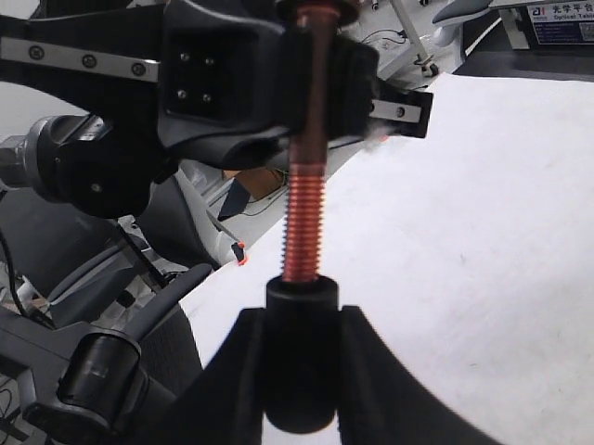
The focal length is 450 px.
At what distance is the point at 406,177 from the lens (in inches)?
25.82

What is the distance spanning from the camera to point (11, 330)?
0.405 m

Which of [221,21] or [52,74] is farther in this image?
[52,74]

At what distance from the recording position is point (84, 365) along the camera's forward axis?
0.435 m

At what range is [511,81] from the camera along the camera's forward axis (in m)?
0.690

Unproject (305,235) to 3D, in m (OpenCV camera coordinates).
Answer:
(0.001, 0.008, 0.106)

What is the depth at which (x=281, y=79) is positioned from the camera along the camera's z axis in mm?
105

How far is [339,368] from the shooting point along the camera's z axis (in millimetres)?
101

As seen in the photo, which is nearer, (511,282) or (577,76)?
(511,282)

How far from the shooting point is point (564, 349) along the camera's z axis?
34.3cm

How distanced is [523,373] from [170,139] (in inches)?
12.79

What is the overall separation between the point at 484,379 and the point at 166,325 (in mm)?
532

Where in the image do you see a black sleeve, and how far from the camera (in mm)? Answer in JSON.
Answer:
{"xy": [302, 315], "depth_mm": 100}

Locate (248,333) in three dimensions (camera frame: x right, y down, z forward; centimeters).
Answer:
(-1.1, 2.8, 9.9)

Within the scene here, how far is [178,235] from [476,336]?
1.014 m

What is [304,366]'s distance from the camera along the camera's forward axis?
0.101 meters

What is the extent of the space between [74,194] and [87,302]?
2.077m
